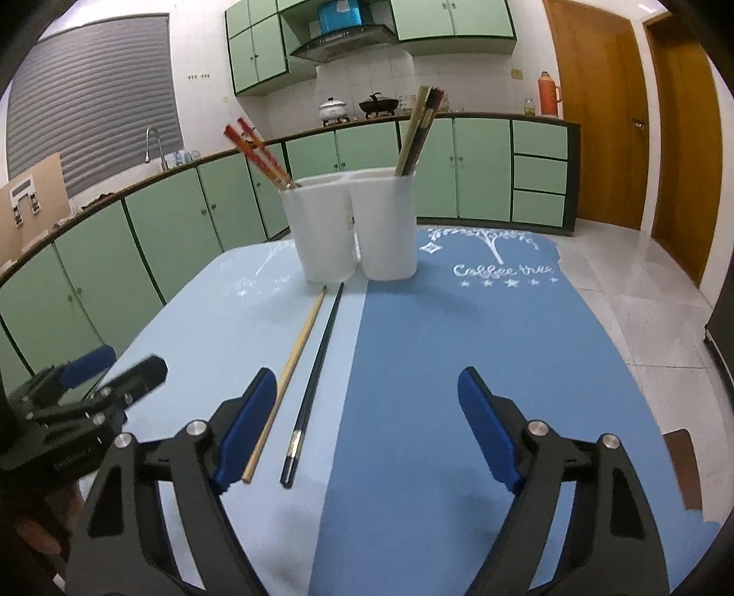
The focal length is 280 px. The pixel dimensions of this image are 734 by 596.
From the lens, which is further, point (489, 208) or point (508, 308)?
point (489, 208)

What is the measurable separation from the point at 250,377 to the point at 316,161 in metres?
2.053

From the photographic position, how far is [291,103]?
2181mm

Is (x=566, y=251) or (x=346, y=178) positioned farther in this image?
(x=566, y=251)

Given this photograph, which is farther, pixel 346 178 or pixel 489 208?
pixel 489 208

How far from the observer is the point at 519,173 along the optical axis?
1445 millimetres

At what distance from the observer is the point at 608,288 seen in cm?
102.1

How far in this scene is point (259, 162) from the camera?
254 millimetres

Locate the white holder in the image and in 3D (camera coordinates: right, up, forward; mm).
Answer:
[330,230], at (-42, 77, 304)

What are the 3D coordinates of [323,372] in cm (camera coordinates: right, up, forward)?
(-3.6, -5.9, 22.3)

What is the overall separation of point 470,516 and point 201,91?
2.745 meters

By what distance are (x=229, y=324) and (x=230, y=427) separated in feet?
0.842

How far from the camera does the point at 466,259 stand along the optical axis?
349 millimetres

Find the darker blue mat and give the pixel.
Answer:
(459, 367)

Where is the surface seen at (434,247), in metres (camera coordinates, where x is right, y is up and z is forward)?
(0.094, 0.075, 0.389)

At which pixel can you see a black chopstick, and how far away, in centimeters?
[313, 379], 21.3 centimeters

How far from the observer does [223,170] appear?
1.449 metres

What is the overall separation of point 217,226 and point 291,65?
1.482 meters

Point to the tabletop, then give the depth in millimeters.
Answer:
(413, 459), 151 millimeters

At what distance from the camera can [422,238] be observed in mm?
416

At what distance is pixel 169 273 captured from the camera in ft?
4.105
